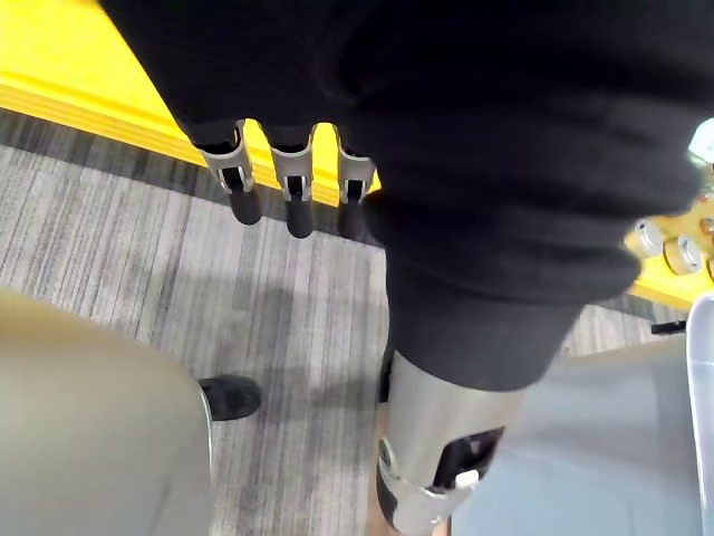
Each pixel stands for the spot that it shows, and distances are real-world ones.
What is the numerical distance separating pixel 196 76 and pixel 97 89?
494 mm

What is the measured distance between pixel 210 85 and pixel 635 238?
0.925 m

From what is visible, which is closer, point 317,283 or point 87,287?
point 87,287

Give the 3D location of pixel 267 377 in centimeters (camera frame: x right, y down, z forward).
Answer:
(-17.1, 17.6, 58.9)

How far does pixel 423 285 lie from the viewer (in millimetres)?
67

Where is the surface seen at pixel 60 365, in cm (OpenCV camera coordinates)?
(-11.9, 3.4, 13.1)

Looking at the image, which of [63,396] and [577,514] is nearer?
[63,396]

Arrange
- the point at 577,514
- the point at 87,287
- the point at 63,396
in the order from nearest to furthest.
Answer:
the point at 63,396
the point at 577,514
the point at 87,287

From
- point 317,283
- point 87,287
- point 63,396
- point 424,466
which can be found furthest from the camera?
point 317,283

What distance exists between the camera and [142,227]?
58.3cm

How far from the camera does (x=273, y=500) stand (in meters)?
0.546

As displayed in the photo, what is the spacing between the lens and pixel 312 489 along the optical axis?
0.574 metres

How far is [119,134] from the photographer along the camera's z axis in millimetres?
460

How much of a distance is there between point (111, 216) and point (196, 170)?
164 mm

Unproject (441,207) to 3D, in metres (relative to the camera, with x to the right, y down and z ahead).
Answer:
(0.014, -0.013, 0.062)

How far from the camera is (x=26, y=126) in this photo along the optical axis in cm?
53.9

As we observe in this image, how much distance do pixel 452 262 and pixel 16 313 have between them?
0.174 metres

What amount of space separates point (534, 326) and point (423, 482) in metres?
0.058

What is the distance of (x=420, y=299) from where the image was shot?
68 mm

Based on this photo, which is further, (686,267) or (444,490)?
(686,267)

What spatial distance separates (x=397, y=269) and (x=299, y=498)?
24.62 inches

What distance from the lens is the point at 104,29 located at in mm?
426

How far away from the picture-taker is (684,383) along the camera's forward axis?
0.226 m
